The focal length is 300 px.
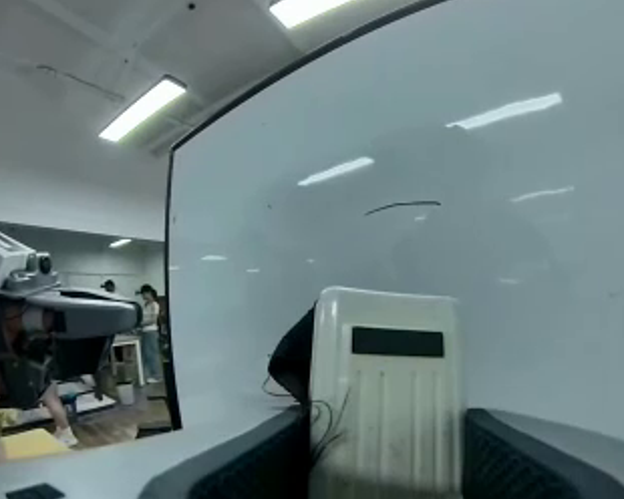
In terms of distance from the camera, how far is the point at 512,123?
0.978 feet

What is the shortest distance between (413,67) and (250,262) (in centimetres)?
42.5

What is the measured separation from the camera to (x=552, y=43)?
0.870 ft

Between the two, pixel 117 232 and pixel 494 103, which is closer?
pixel 494 103

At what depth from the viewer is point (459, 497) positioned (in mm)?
73

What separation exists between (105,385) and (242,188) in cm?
496.8

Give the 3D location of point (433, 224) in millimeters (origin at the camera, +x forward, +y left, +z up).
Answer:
(353, -148, 32)

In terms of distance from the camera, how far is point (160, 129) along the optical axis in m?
4.205

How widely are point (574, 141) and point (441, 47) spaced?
0.232 m

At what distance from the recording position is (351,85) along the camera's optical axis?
461 mm

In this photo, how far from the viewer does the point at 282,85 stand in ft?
1.870

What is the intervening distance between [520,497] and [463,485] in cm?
2.9

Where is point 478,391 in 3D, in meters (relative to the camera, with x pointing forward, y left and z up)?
(0.296, -0.187, -0.166)

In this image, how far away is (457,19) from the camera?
35.1cm

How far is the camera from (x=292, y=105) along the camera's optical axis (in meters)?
0.543

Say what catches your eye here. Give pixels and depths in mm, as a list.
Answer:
- eraser [379, 453]: 83 mm

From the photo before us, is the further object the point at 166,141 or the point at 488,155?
the point at 166,141

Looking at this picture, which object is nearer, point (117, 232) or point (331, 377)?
point (331, 377)
